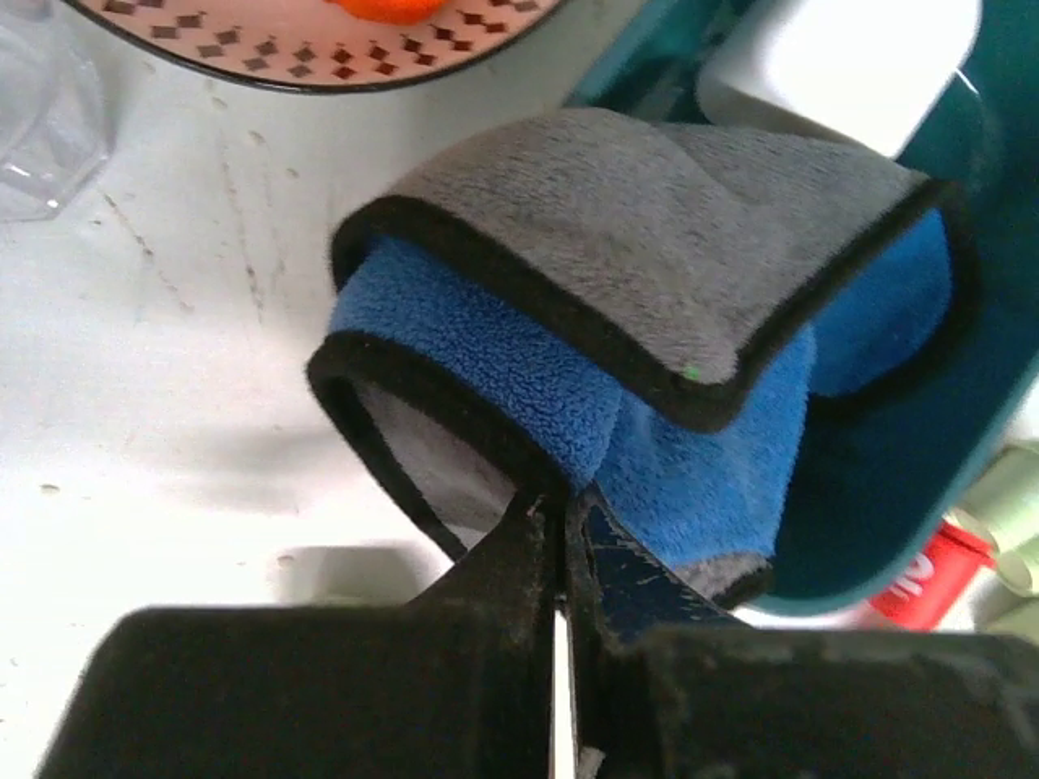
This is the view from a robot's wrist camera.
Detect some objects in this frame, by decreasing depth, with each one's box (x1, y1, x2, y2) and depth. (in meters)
red can: [870, 523, 994, 631], 0.234 m
teal plastic bin: [570, 0, 1039, 615], 0.210 m
white plastic container: [696, 0, 982, 157], 0.198 m
checkered plate: [70, 0, 565, 93], 0.183 m
clear plastic cup: [0, 0, 109, 222], 0.155 m

